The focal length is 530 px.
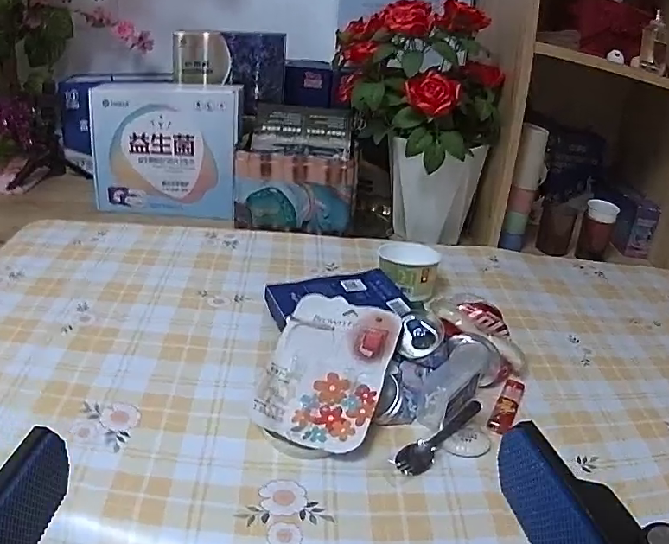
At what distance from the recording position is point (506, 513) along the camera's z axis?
16.00 inches

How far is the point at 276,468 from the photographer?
429 millimetres

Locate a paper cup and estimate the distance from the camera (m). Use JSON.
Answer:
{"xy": [408, 267], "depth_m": 0.664}

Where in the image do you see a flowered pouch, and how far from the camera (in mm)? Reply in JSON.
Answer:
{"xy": [326, 384], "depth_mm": 477}

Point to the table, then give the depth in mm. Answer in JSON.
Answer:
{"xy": [144, 531], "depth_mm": 352}

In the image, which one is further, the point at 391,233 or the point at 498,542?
the point at 391,233

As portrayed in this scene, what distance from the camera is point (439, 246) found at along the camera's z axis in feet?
2.879

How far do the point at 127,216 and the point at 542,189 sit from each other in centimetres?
84.8

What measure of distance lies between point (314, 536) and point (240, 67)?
827 millimetres

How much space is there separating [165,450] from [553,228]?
80.7 centimetres

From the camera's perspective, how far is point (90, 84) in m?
0.993

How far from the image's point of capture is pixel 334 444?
1.429 ft

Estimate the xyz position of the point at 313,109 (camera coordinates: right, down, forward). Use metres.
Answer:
(-0.036, -0.307, 0.976)

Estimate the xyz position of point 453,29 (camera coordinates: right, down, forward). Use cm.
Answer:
(19.3, -37.6, 76.0)

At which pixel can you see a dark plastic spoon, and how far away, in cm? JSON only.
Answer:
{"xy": [423, 451], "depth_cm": 45.0}

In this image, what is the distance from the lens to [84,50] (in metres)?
1.058

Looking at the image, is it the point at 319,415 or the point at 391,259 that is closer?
the point at 319,415

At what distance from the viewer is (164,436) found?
44.3 cm

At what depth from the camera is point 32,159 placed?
103.0cm

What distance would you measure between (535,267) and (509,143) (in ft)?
0.682

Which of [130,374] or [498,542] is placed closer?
[498,542]
